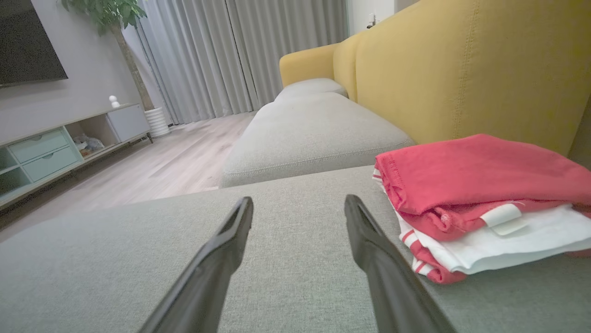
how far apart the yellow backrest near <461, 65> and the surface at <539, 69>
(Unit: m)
Measured point to point, the yellow backrest near <461, 65> and the surface at <539, 69> are 0.14 m apart.
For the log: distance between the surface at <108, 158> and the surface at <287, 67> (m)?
The surface at <287, 67> lies at a distance from the surface at <108, 158> of about 2.29 m.
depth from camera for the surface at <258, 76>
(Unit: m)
The surface at <258, 76> sits 3.42 m from the camera.
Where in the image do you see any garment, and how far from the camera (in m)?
<475, 199>, 0.19 m
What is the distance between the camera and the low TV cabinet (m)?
The z-distance from the camera to the low TV cabinet is 1.74 m.
